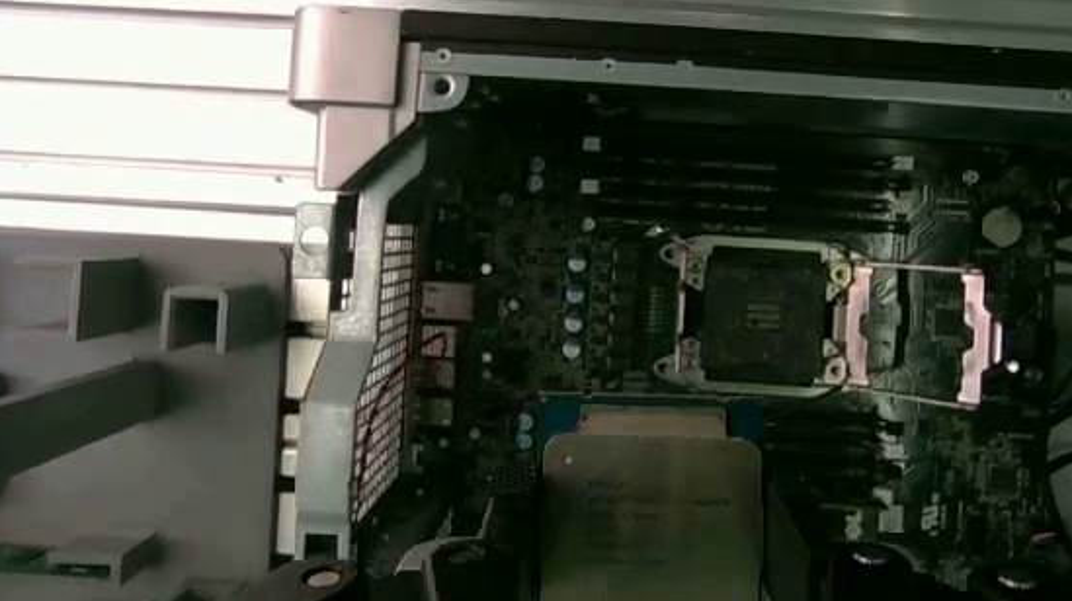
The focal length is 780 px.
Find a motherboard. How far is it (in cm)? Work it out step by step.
Pixel: (852, 287)
Edge pixels: (422, 298), (1043, 369)
Apparent size = √((1043 - 422)² + (369 - 298)²) = 625 px
Physical size ≈ 30.1 cm
Depth = focal length × physical size / apparent size = 780 × 30.1 / 625 = 37.6 cm
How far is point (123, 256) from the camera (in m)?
0.40
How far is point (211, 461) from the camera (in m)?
0.39
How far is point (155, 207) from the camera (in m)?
0.40
